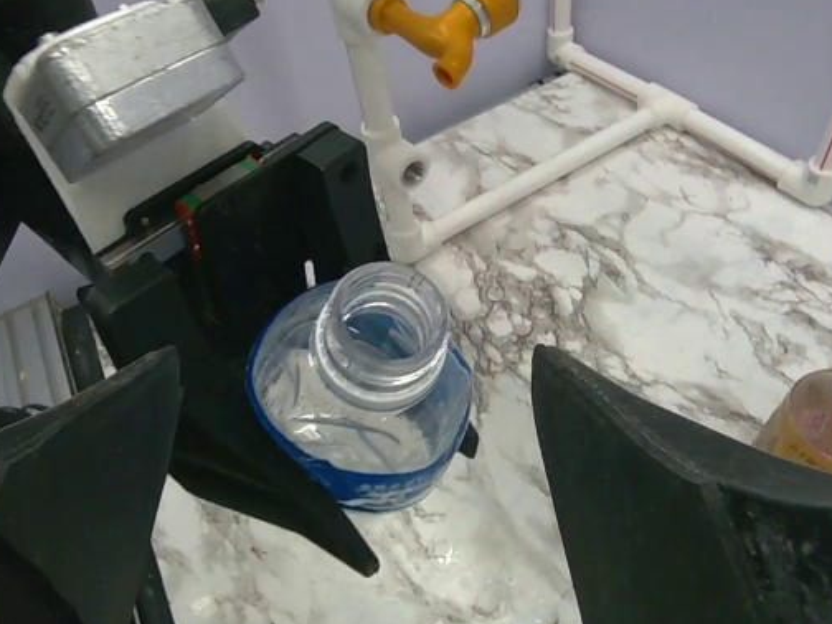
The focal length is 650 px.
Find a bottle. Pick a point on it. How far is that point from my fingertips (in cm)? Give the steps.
Where the fingertips would meet: at (352, 363), depth ≈ 14.9 cm
Bottle: at (360, 377), depth ≈ 14.2 cm
Ahead = object depth - fingertip depth = 14.2 - 14.9 = -0.7 cm
Right of the fingertips ≈ 0.2 cm
Down from the fingertips ≈ 0.2 cm
Distance = √(ahead² + right² + down²) = √((-0.7)² + 0.2² + 0.2²) = 0.8 cm
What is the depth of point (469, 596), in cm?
46.6
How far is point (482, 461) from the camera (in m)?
0.53
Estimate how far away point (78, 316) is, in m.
0.72
